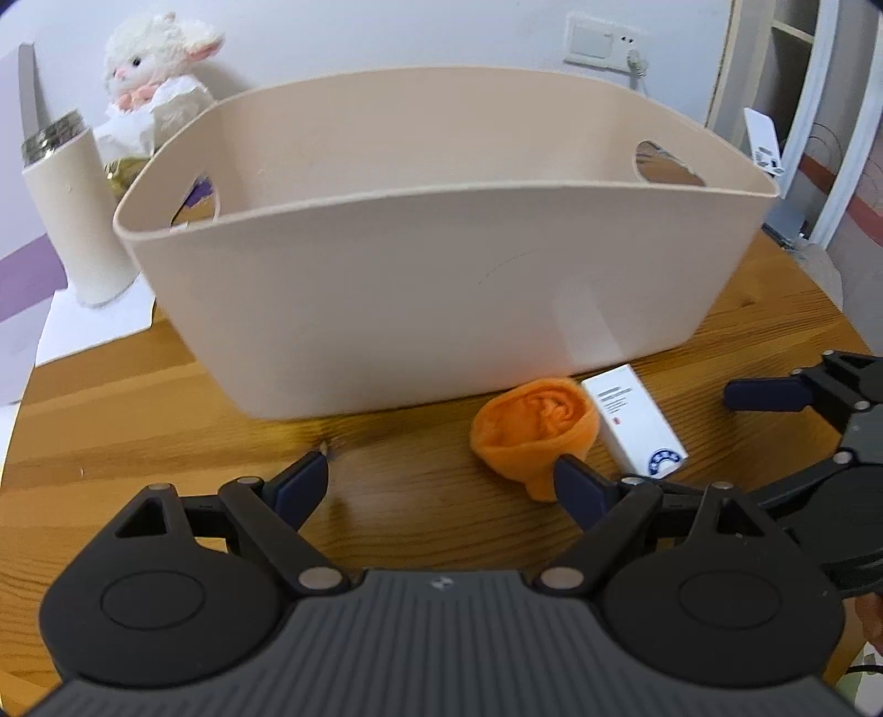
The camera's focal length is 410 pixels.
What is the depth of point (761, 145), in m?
0.442
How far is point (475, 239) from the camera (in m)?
0.115
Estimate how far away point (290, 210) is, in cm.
9.5
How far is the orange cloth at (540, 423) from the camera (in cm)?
17.9
